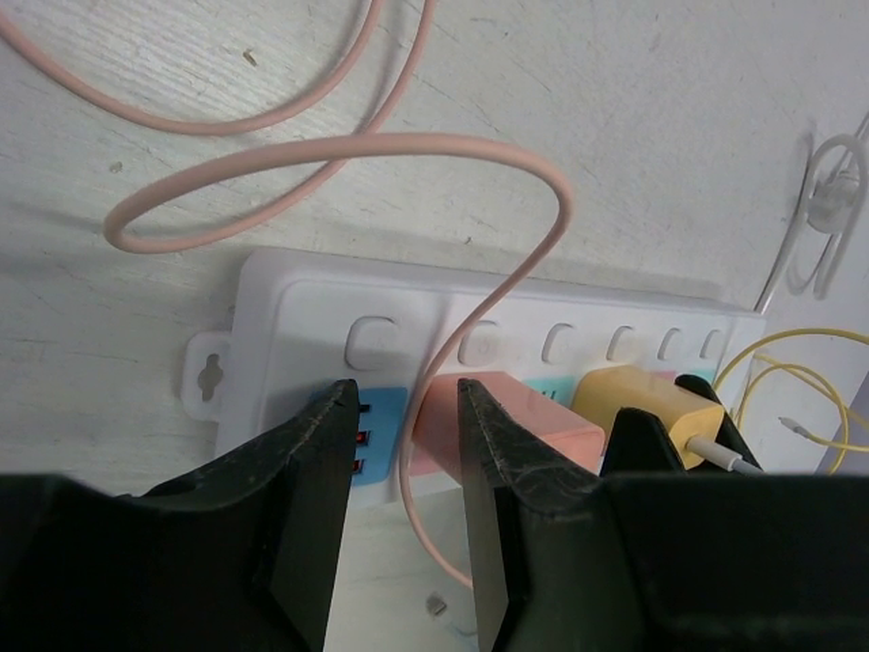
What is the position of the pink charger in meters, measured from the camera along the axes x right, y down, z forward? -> [0.037, 0.027, 0.159]
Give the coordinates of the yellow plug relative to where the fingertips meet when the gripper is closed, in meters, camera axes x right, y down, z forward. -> [0.078, 0.007, 0.063]
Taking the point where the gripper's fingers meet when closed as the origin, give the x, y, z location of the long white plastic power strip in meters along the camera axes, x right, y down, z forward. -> [-0.022, -0.020, -0.010]
